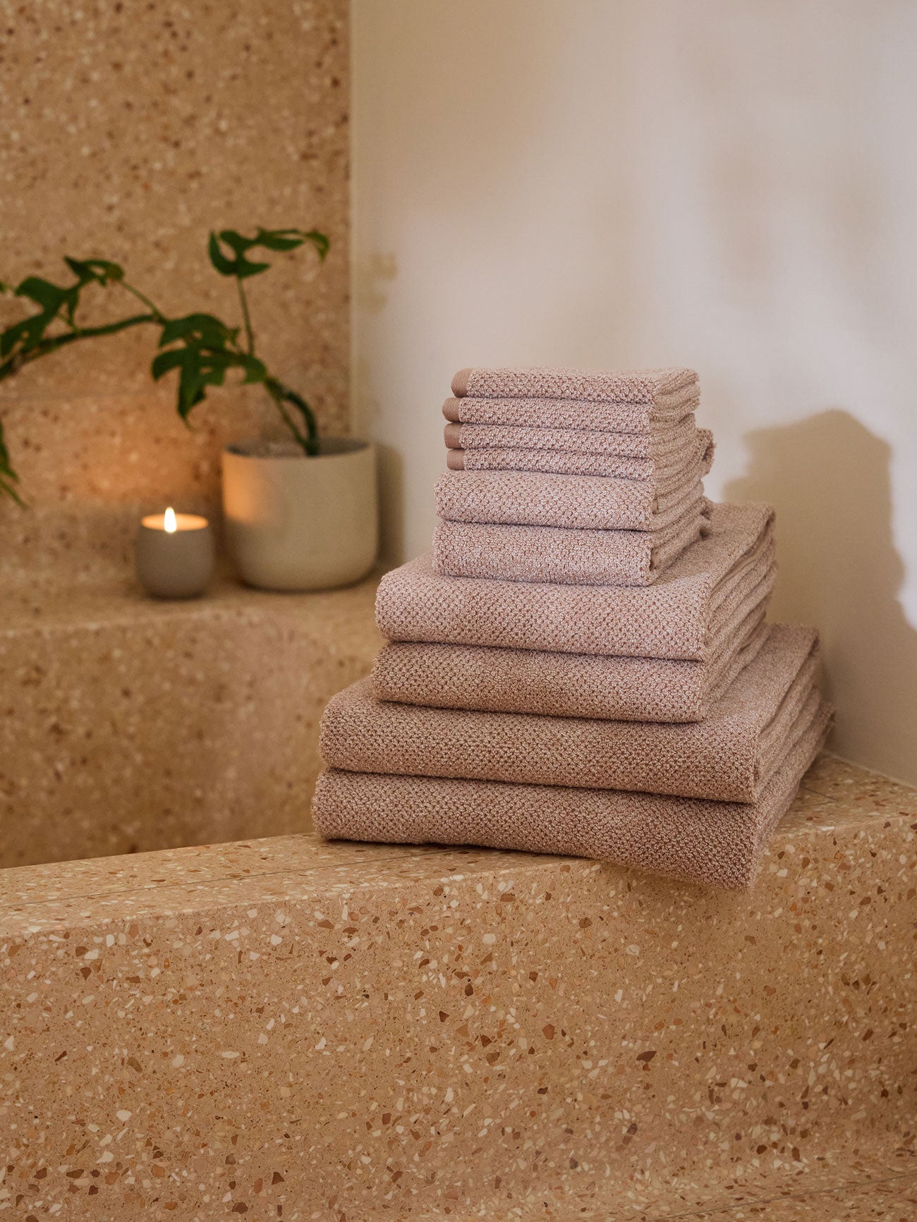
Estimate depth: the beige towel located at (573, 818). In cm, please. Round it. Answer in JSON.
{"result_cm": 149}

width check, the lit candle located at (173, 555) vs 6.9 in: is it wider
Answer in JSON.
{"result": false}

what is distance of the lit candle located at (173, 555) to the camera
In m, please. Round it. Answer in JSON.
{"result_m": 2.11}

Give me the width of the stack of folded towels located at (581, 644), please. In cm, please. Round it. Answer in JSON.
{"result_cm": 35}

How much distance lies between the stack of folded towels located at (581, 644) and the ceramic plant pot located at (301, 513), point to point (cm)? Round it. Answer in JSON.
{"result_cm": 71}

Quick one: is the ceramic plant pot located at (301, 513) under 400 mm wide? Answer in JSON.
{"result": true}

